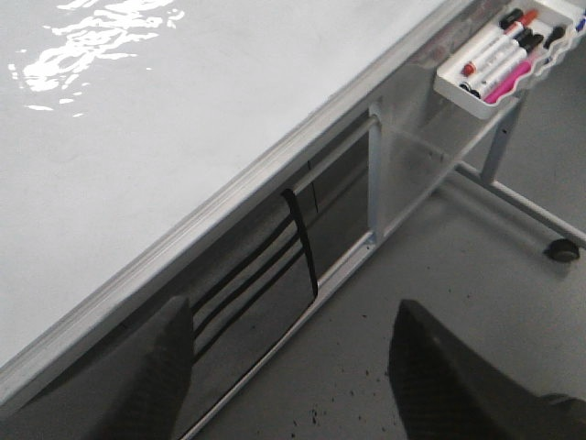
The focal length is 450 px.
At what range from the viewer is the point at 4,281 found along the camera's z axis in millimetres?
277

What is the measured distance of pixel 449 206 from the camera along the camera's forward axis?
1308 mm

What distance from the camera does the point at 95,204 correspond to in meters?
0.30

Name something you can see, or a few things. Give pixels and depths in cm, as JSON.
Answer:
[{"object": "caster wheel", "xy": [561, 248], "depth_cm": 115.0}]

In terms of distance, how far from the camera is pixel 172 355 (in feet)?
0.31

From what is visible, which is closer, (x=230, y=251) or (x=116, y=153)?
(x=116, y=153)

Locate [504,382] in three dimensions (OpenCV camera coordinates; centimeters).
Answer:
(3.6, 3.1, 7.8)

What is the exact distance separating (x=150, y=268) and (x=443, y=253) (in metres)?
1.05

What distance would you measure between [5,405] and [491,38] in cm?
64.6

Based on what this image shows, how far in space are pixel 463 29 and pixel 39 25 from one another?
18.79 inches

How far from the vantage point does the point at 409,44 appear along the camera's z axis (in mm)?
403

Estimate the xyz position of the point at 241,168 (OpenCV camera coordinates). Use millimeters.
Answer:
(-40, -26, 346)

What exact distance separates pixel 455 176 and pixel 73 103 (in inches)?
48.92

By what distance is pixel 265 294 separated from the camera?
1.807 ft

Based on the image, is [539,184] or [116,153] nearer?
[116,153]

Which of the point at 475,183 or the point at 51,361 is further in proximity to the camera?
the point at 475,183

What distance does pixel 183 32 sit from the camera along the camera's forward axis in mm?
305

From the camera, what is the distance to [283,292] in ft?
1.93
